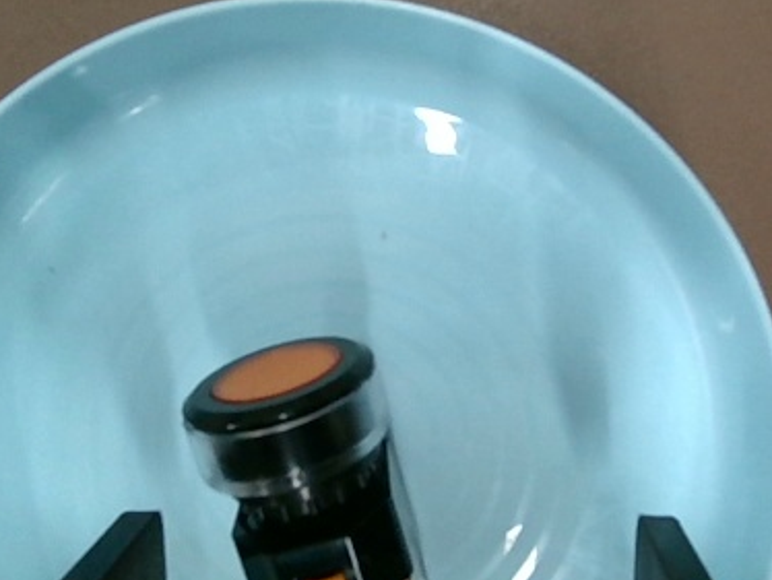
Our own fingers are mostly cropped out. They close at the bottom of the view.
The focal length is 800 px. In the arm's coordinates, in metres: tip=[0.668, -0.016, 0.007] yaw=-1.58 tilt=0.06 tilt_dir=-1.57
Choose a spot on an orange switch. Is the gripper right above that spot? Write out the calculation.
Orange switch: at (312, 537)
Going straight down, the gripper lands at: (400, 558)
Gap right in the picture ≈ -0.015 m
Gap up in the picture ≈ 0.015 m
Picture right, in the arm's axes = (cos(yaw), sin(yaw)) = (cos(-1.58), sin(-1.58)) = (-0.009, -1.000)
Picture up, in the arm's axes = (-sin(yaw), cos(yaw)) = (1.000, -0.009)
Move = gap right * picture right + gap up * picture up = -0.015 * (-0.009, -1.000) + 0.015 * (1.000, -0.009) = (0.015, 0.015) m
New position = tip + move = (0.668, -0.016) + (0.015, 0.015) = (0.683, -0.001) m
Distance to move = sqrt(0.015^2 + 0.015^2) = 0.021 m
Lined up (within 0.02 m)? 0.021 >= 0.02, so no
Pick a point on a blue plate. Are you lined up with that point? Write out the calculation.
Blue plate: at (405, 166)
Going straight down, the gripper lands at: (400, 558)
Gap right in the picture ≈ 0.002 m
Gap up in the picture ≈ 0.080 m
Picture right, in the arm's axes = (cos(yaw), sin(yaw)) = (cos(-1.58), sin(-1.58)) = (-0.009, -1.000)
Picture up, in the arm's axes = (-sin(yaw), cos(yaw)) = (1.000, -0.009)
Move = gap right * picture right + gap up * picture up = 0.002 * (-0.009, -1.000) + 0.080 * (1.000, -0.009) = (0.080, -0.003) m
New position = tip + move = (0.668, -0.016) + (0.080, -0.003) = (0.748, -0.019) m
Distance to move = sqrt(0.080^2 + (-0.003)^2) = 0.080 m
Lined up (within 0.02 m)? 0.080 >= 0.02, so no
